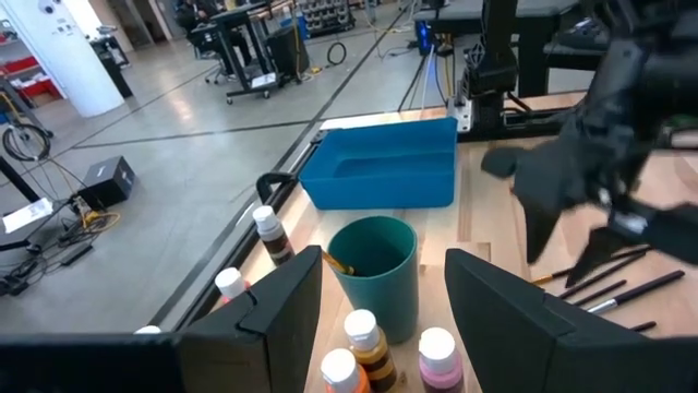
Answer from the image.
Q1. The teal cup @ (374, 243): still ahead of the fingertips after they advance 13 cm in the direction they face?
A1. yes

Q2. With a tolerance of 5 cm, is the gripper pointed at the teal cup @ (374, 243)?
A2. no

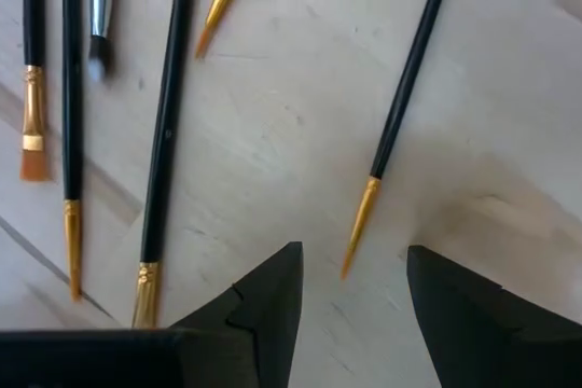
Q3. The brush @ (35, 162): still ahead of the fingertips after they advance 5 cm in the direction they face?
A3. no

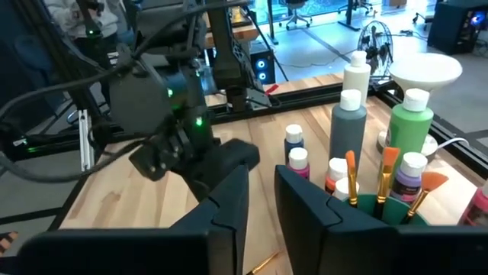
Q4. The tall green bottle @ (410, 121): still ahead of the fingertips after they advance 50 cm in the direction they face?
A4. no

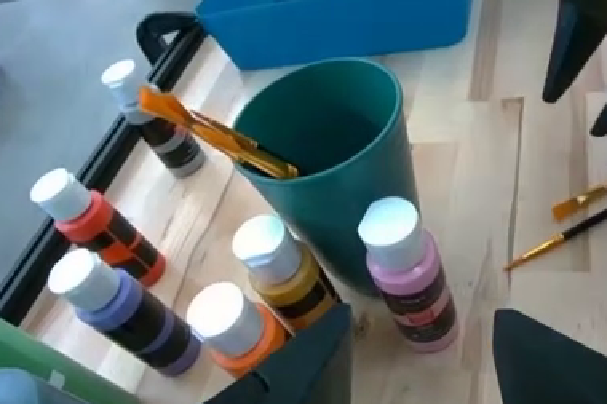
Q5. The teal cup @ (325, 118): still ahead of the fingertips after they advance 37 cm in the direction they face?
A5. no

